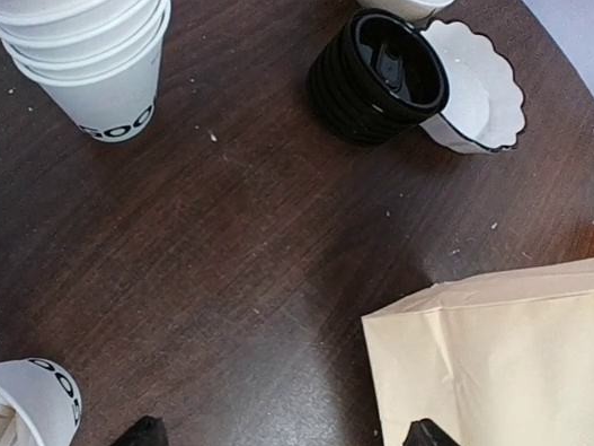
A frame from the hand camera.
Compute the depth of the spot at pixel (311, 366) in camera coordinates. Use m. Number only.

0.269

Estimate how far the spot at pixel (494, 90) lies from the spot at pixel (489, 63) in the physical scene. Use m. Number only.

0.029

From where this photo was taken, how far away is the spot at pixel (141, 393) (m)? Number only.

0.232

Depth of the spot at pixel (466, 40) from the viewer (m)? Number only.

0.334

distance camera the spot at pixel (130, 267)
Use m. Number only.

0.245

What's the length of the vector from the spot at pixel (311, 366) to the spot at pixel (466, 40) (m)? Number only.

0.343

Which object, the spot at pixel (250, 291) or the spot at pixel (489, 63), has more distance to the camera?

spot at pixel (489, 63)

